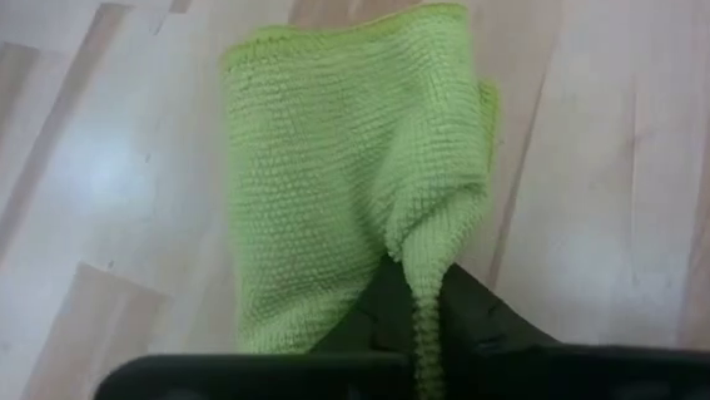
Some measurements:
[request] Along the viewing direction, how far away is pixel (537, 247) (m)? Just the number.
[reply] 0.09
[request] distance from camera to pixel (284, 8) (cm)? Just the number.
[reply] 12
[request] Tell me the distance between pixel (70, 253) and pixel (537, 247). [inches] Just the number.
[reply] 5
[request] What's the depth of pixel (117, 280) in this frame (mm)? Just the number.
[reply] 115
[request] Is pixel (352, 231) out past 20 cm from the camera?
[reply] No.
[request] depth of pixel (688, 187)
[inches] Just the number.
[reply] 3
